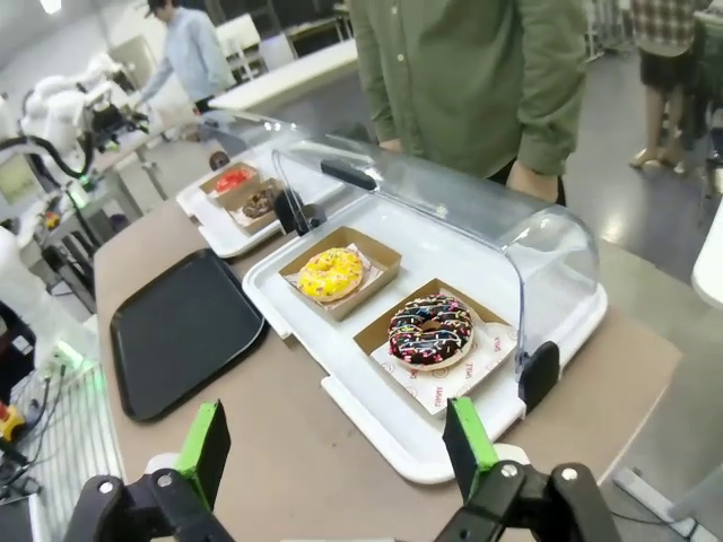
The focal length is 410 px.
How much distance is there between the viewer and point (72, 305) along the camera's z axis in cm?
222.2

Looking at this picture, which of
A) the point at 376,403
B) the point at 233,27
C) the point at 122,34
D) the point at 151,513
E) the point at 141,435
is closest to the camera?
the point at 151,513

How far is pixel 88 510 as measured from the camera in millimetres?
68

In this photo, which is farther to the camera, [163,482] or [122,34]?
[122,34]

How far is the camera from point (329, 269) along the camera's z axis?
55.3cm

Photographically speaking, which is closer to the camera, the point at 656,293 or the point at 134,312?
the point at 134,312

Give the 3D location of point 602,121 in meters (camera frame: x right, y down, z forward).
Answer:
(1.735, -1.139, 2.436)

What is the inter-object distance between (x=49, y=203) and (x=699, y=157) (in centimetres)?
415.6

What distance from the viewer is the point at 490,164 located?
710 millimetres

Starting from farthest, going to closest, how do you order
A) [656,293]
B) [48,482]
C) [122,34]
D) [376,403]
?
[122,34], [656,293], [48,482], [376,403]

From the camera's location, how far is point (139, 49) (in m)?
3.948

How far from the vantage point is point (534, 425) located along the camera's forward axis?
0.355m

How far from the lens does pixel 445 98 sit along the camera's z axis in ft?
2.117

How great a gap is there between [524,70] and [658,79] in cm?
176.8

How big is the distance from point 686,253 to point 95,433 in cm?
217.7

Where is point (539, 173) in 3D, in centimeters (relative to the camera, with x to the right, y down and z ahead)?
(30.0, -17.9, 63.0)

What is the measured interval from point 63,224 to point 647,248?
2.852 metres

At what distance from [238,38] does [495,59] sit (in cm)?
382.4

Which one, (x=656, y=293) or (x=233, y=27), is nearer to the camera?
(x=656, y=293)

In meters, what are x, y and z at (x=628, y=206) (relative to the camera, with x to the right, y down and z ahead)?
(1.357, -0.373, 1.749)

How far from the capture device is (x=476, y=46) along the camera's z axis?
1.818 feet

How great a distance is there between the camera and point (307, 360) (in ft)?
1.645

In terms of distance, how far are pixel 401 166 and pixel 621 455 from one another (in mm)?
353
